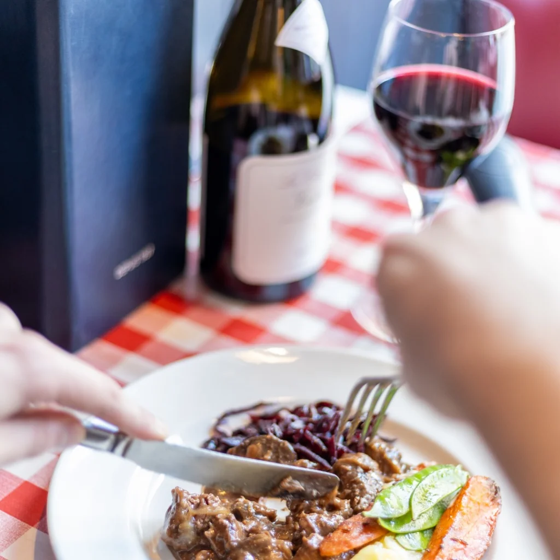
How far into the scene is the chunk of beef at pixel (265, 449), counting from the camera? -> 64 centimeters
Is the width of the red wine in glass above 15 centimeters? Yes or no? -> No
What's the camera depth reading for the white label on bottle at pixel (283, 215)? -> 73 centimeters
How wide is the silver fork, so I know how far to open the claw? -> 2 centimeters
